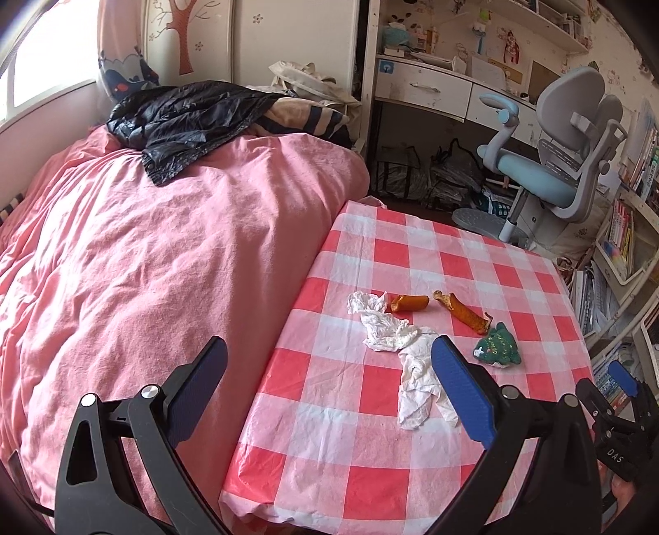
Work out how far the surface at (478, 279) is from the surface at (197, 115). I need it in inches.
Estimated: 28.9 in.

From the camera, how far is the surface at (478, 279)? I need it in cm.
Estimated at 35.7 cm.

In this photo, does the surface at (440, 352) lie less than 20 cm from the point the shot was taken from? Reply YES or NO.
YES.

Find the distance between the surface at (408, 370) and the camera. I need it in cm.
Roughly 23.9 cm from the viewpoint.

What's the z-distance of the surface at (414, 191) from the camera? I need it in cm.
That's 133.2 cm.

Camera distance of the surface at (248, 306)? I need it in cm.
The surface at (248, 306) sits about 25.9 cm away.

